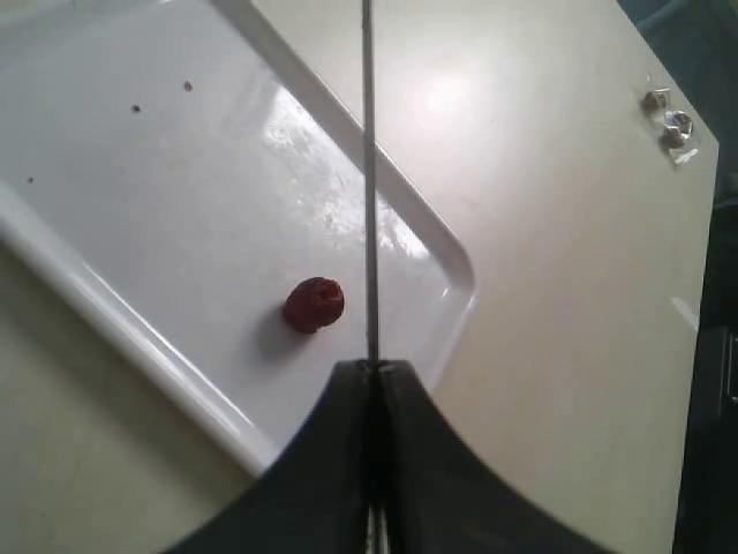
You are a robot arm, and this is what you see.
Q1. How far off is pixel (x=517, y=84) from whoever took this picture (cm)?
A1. Approx. 50.9 cm.

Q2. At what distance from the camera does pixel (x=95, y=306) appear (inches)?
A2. Approx. 8.5 in.

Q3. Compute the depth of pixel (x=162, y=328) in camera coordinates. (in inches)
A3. Approx. 9.3 in.

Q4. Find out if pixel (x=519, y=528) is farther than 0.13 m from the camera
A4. Nope.

